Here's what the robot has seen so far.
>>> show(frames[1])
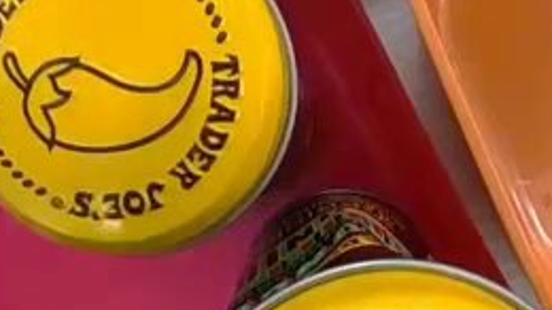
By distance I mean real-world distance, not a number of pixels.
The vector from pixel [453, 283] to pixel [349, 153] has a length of 12.2 cm.
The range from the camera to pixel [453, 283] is 7.1 cm.
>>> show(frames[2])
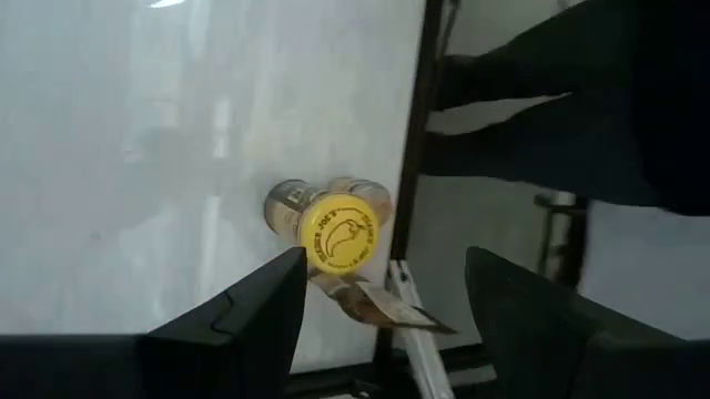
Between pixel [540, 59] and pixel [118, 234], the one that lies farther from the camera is pixel [540, 59].
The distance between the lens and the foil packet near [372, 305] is 25.0 cm.
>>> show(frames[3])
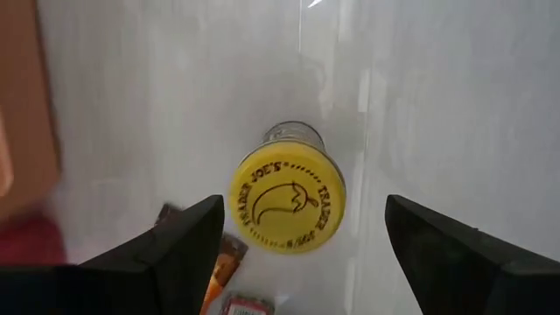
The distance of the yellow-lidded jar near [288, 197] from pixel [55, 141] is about 21.8 cm.
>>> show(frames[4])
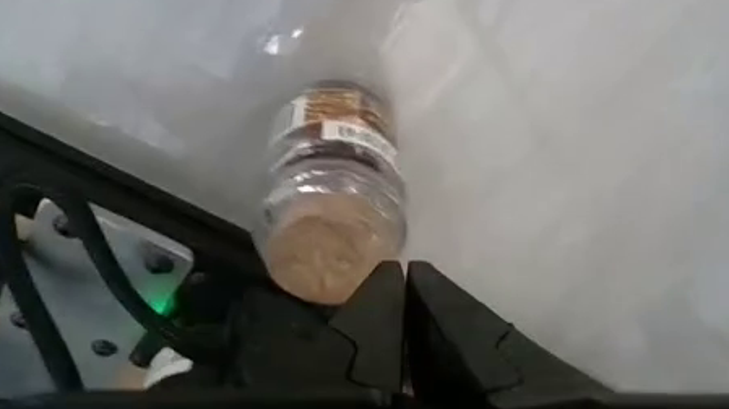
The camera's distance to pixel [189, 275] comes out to 17.7 cm.
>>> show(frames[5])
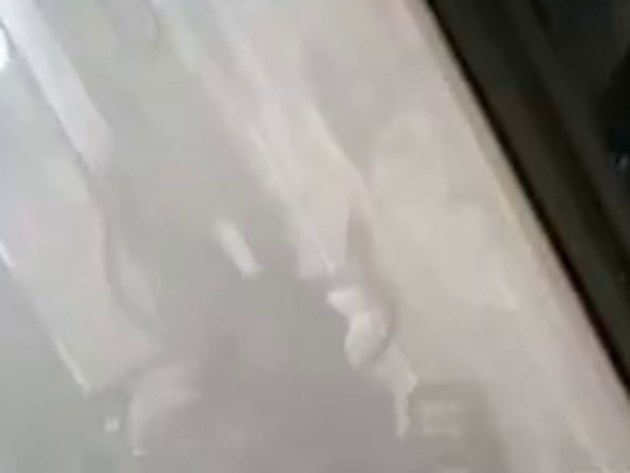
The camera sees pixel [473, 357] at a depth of 20.9 cm.
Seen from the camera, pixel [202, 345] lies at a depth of 20.5 cm.
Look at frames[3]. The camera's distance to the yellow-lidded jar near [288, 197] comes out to 11.3 cm.
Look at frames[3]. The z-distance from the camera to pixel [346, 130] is 21.1 cm.
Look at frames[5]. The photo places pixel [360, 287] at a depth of 20.9 cm.
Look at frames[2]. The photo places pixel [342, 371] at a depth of 35.3 cm.
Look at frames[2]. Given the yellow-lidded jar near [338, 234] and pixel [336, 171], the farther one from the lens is pixel [336, 171].
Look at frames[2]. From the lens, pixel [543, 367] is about 6.9 cm away.
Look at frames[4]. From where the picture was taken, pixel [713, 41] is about 15.6 cm away.
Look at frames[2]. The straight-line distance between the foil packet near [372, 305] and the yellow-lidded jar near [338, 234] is 6.0 cm.
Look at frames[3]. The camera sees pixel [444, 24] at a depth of 19.1 cm.
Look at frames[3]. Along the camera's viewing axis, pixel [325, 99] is 20.6 cm out.
